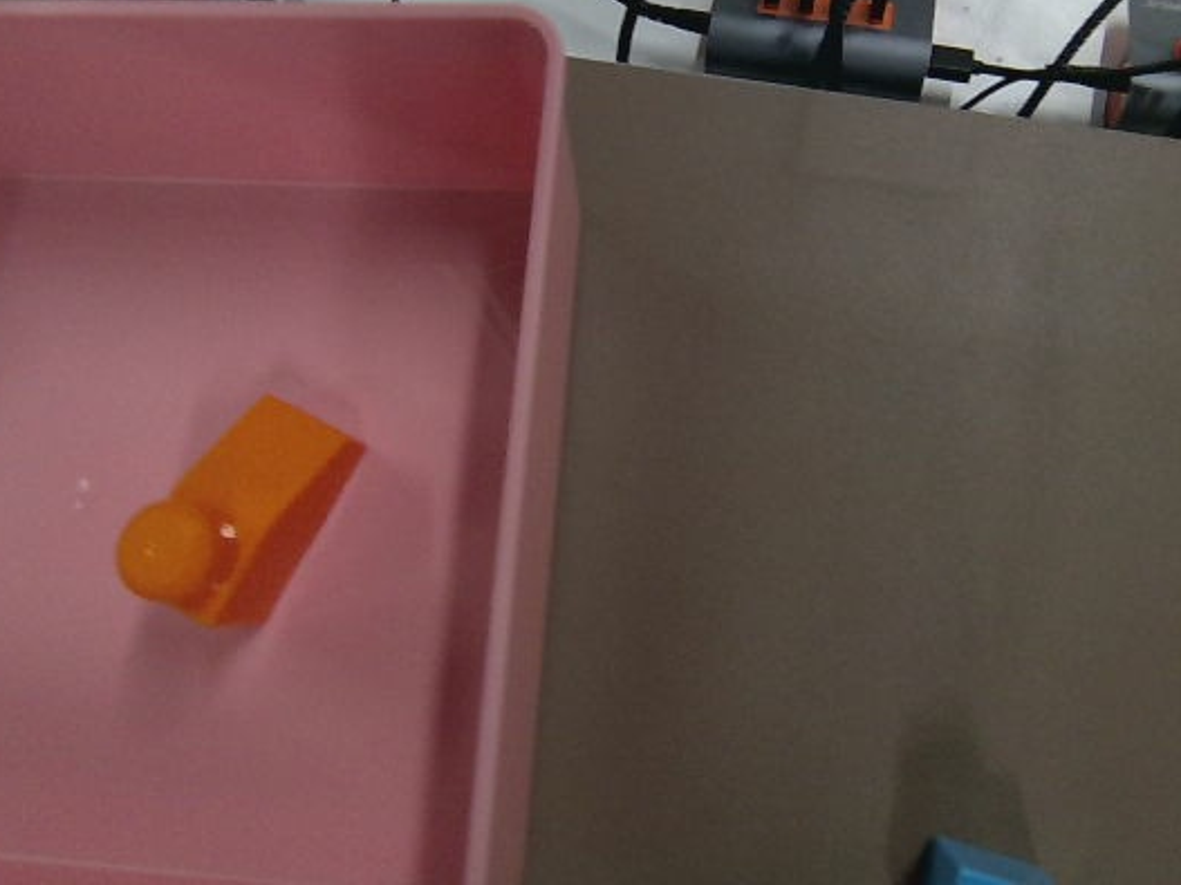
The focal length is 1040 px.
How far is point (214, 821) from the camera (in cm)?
28.8
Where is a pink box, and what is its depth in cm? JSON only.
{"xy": [205, 207], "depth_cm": 33.2}
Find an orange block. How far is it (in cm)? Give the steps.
Position in the image: (214, 550)
Endpoints: (175, 606), (294, 408)
Apparent size = √((294 − 175)² + (606 − 408)²) = 231 px
Actual size ≈ 6.2 cm
Distance from the camera = focal length × actual size ÷ apparent size = 1040 × 6.2 ÷ 231 = 27.9 cm
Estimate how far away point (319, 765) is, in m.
0.291
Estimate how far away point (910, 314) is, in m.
0.317
